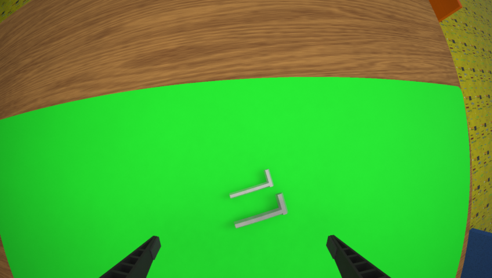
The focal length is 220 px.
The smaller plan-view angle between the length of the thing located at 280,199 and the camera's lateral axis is 17°.
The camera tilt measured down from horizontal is 85°.
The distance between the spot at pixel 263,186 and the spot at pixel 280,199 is 2 centimetres.
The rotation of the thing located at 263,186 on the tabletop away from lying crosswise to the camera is 17°.
